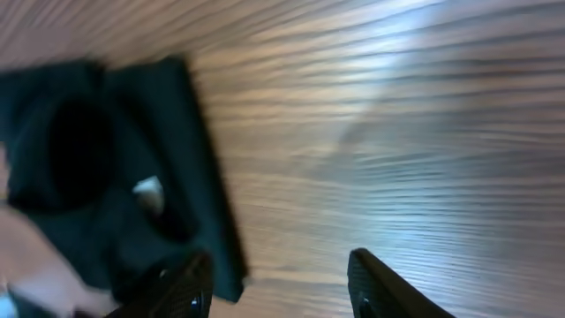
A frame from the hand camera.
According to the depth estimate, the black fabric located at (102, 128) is 9.1 inches from the camera.
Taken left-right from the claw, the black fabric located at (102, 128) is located 5.7 inches to the left.
